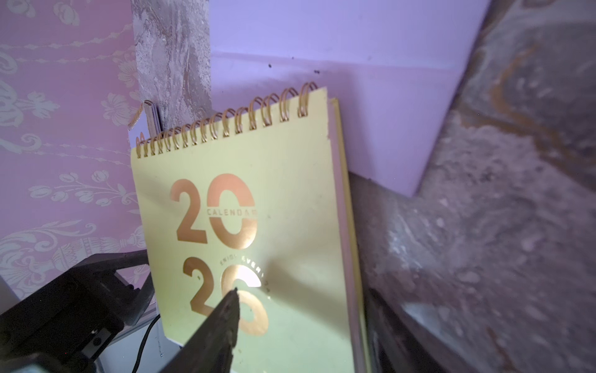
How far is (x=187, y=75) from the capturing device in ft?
0.635

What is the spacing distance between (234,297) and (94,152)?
0.443m

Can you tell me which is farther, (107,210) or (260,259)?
(107,210)

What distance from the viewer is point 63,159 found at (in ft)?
1.134

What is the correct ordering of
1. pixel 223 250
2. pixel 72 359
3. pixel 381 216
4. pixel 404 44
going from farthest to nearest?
pixel 72 359 → pixel 223 250 → pixel 381 216 → pixel 404 44

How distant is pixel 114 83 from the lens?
346 millimetres

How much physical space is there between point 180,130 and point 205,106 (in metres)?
0.066

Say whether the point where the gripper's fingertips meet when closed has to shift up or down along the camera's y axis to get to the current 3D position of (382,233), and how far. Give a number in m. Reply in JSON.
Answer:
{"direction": "up", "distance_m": 0.031}

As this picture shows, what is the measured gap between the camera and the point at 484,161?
6.1 centimetres

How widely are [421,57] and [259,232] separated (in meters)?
0.087

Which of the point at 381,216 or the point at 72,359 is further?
the point at 72,359

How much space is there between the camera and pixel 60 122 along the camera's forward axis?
0.324 m

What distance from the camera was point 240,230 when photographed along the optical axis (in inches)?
4.10

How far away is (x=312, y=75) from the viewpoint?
0.092m

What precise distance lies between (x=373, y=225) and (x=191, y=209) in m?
0.100

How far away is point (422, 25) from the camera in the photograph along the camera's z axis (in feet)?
0.203

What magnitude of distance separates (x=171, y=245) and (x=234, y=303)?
0.243 feet

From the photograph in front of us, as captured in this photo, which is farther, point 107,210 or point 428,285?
point 107,210

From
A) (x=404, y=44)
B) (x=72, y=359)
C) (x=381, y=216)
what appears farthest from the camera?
(x=72, y=359)

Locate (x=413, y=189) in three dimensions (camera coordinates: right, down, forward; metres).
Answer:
(0.041, 0.002, 0.074)

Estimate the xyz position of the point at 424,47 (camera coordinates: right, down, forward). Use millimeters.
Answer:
(38, -38, 63)

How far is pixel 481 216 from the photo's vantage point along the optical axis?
0.209 feet

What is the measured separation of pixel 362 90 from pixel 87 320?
25.6 cm

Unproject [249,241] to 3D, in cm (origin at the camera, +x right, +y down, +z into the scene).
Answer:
(-2.3, 2.6, 10.2)

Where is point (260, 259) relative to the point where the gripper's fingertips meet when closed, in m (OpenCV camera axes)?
(-0.019, -0.016, 0.005)

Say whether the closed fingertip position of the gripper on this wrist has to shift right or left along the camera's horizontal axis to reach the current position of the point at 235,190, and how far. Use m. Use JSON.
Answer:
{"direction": "left", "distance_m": 0.031}

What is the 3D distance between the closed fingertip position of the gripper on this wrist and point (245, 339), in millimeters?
46
